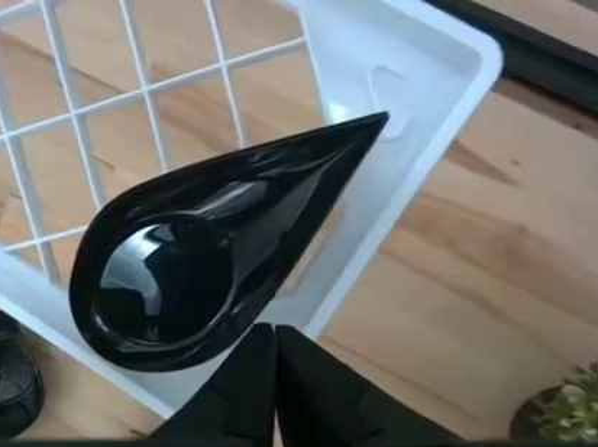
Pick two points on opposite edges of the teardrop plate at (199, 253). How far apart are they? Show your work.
Real size ≈ 4.1 cm
Edge pixels: (209, 160), (264, 307)
Size in the image = √((264 - 209)² + (307 - 160)²) = 157 px
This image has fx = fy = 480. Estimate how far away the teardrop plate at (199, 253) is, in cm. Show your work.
Distance from the camera = focal length × real size / size in the image = 480 × 4.1 / 157 = 12.5 cm
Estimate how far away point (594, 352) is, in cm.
26.4
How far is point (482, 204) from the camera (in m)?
0.260
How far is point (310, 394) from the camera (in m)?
0.075
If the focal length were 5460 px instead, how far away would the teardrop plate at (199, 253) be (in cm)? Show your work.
Distance from the camera = focal length × real size / size in the image = 5460 × 4.1 / 157 = 142.6 cm
